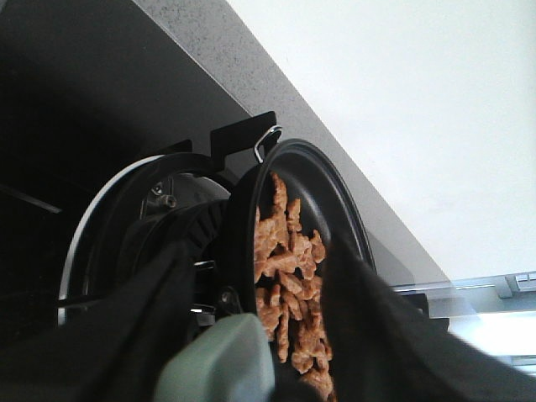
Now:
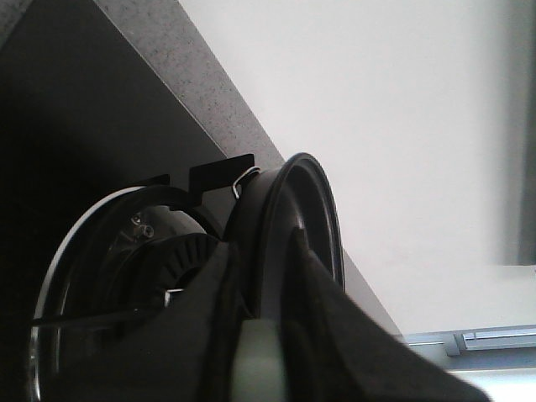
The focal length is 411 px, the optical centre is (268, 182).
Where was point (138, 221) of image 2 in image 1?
[159, 192]
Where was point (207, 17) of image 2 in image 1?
out of view
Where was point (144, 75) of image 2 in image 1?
[155, 36]
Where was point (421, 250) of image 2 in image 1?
[467, 195]
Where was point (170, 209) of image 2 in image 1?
[194, 176]
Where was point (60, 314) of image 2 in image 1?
[85, 292]
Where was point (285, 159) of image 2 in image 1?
[315, 112]
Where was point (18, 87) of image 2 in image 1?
[20, 61]
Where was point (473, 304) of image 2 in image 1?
[525, 247]
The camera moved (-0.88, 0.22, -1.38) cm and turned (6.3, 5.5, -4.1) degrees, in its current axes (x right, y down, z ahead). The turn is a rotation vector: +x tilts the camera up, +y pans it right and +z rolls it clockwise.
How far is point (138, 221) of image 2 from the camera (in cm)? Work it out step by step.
Match in image 1: (159, 192)
Lens distortion: small
Without the rotation = (159, 192) rotated by (-6.3, -5.5, 4.1) degrees = (112, 229)
Disparity in x = 112 - 138 = -26 px
Pixels from centre = 112 - 268 = -156 px
Depth = (focal length * move right - pixels from centre * move ahead) / disparity = (411 * (-0.88) - (-156) * (-1.38)) / (-26) = (-361.68 - 215.28) / (-26) = -576.96 / (-26) = 22.2 cm
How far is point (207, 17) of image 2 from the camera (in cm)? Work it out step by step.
Match in image 1: out of view, so can't triangulate
Depth: about 38.0 cm
